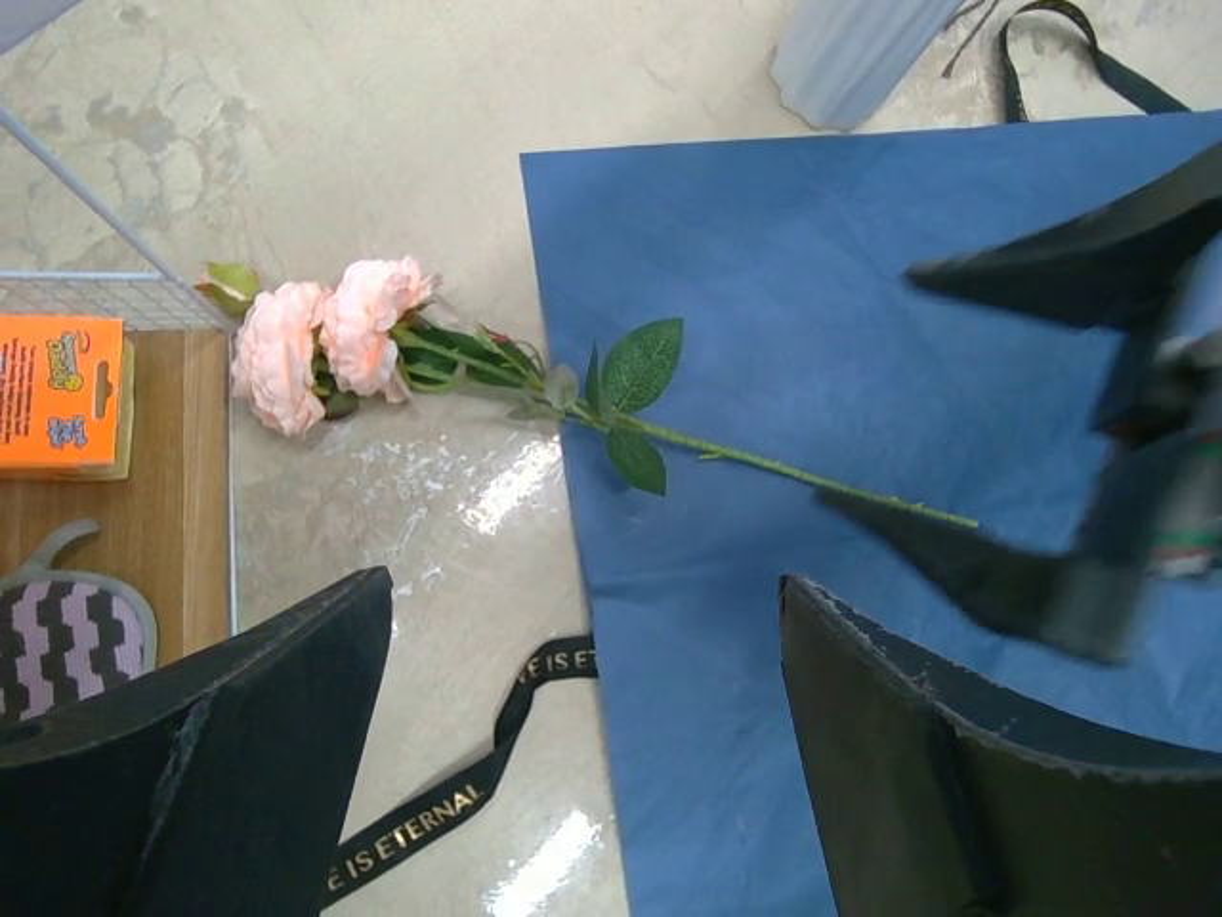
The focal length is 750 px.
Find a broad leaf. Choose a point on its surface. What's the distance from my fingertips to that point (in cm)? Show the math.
Where the fingertips would meet: at (582, 588), depth ~ 14.8 cm
Broad leaf: at (638, 371), depth ~ 36.0 cm
Ahead = object depth - fingertip depth = 36.0 - 14.8 = 21.2 cm
Right of the fingertips ~ 1.6 cm
Down from the fingertips ~ -6.9 cm
Distance = sqrt(ahead**2 + right**2 + down**2) = sqrt(21.2**2 + 1.6**2 + (-6.9)**2) = 22.4 cm
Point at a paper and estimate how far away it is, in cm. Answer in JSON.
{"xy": [884, 386], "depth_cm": 47.6}
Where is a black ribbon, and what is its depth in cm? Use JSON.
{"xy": [417, 822], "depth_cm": 38.5}
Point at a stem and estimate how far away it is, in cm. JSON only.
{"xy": [711, 449], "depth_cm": 44.5}
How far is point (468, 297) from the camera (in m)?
0.440
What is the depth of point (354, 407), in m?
0.412
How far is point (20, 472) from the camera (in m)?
0.343
